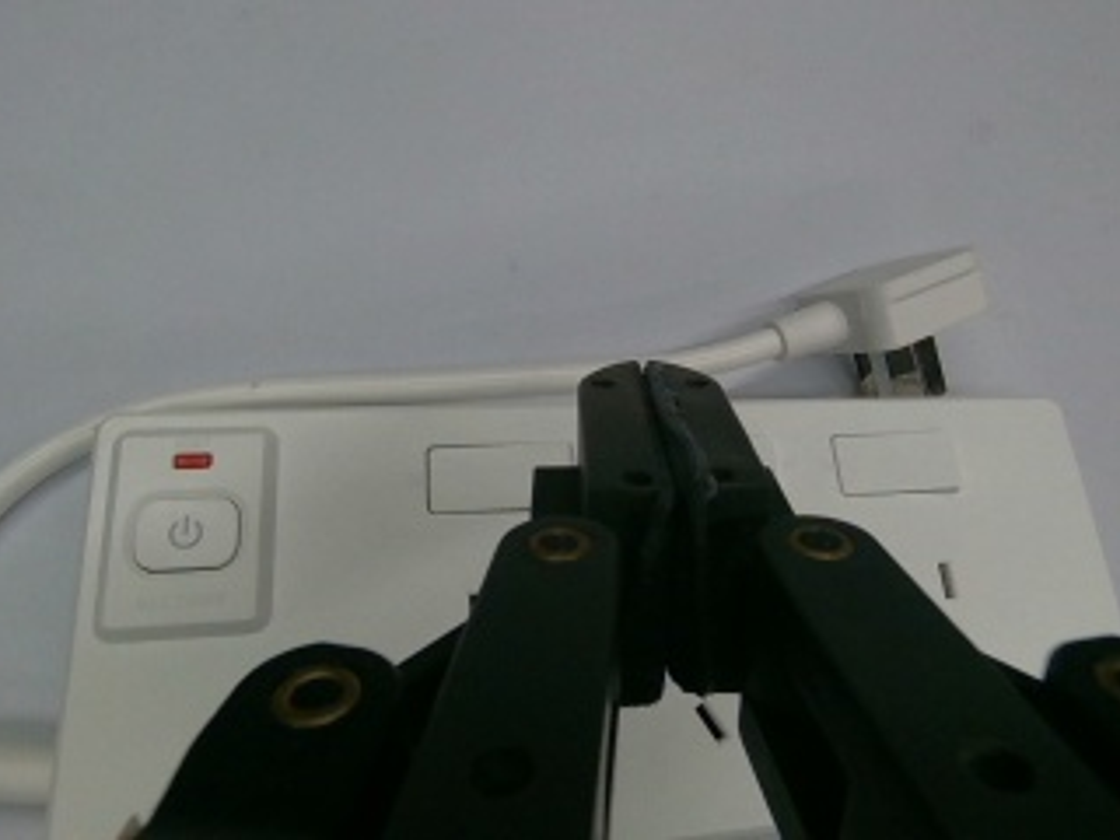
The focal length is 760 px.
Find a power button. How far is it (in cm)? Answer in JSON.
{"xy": [187, 530], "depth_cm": 13.9}
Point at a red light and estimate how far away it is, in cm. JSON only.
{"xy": [187, 460], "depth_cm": 14.3}
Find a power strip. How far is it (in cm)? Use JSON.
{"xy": [295, 530], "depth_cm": 14.5}
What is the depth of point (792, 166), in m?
0.229
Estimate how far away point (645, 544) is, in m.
0.082
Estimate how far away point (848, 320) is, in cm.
18.4
